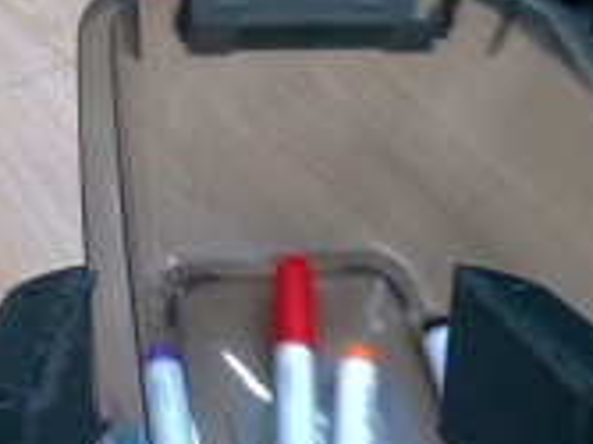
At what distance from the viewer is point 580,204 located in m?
0.258

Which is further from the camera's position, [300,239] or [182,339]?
[300,239]

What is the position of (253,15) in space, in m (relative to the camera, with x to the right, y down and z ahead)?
(-0.015, -0.069, 0.264)

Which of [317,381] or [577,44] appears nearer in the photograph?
[577,44]

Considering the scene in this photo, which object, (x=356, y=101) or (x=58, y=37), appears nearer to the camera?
(x=356, y=101)

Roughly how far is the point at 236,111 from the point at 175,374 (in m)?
0.100

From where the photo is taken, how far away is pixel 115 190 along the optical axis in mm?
188

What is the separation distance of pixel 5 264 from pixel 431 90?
187 millimetres

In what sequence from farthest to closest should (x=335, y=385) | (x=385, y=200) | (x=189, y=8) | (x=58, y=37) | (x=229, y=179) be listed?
(x=58, y=37) > (x=385, y=200) > (x=229, y=179) > (x=335, y=385) > (x=189, y=8)

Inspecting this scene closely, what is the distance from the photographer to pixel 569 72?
0.261m

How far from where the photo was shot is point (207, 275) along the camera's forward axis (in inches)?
13.04

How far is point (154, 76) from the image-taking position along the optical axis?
0.265 metres

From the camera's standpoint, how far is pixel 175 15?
0.254m

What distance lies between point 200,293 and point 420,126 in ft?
0.366

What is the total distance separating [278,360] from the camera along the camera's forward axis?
0.962ft

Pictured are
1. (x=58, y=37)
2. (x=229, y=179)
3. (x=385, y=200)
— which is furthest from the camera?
(x=58, y=37)

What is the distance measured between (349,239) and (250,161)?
0.068 meters

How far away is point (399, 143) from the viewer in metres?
0.319

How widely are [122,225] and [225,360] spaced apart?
137mm

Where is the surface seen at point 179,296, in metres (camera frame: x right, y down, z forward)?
(-0.050, 0.031, 0.321)

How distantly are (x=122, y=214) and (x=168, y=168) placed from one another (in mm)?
117

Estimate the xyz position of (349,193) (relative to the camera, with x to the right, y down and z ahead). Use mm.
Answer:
(22, -12, 335)

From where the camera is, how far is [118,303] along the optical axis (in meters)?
0.166
